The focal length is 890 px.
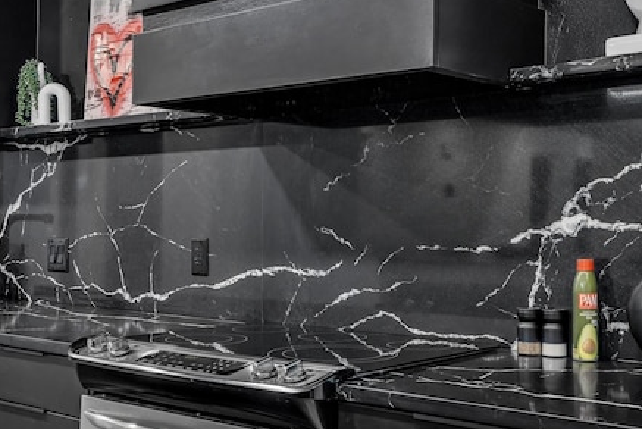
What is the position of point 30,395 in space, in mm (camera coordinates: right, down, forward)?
(-782, 487, 2359)

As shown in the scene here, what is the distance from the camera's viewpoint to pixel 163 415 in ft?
6.48

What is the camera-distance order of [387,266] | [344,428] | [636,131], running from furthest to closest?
[387,266] > [636,131] > [344,428]

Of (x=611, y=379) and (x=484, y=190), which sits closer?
(x=611, y=379)

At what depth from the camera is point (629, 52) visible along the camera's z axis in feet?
5.99

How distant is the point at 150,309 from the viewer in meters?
2.99

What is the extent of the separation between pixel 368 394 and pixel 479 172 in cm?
79

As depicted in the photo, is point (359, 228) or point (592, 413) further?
point (359, 228)

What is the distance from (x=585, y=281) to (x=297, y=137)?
0.98 metres

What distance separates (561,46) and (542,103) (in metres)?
0.14

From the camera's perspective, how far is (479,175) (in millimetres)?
2207

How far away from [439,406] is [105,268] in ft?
6.22

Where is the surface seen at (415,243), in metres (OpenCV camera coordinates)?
(0.24, 0.07, 2.31)

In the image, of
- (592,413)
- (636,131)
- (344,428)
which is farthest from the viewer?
(636,131)

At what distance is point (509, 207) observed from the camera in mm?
2156

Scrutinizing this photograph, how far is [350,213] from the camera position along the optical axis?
2.45m

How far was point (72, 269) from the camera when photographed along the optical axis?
3.24 m

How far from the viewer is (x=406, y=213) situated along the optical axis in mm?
2333

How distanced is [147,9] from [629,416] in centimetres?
162

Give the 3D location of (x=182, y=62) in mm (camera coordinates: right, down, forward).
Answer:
(-350, -385, 2264)

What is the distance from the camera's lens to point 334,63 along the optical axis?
1955mm

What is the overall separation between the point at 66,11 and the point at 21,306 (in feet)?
3.60

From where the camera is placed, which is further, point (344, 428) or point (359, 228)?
point (359, 228)
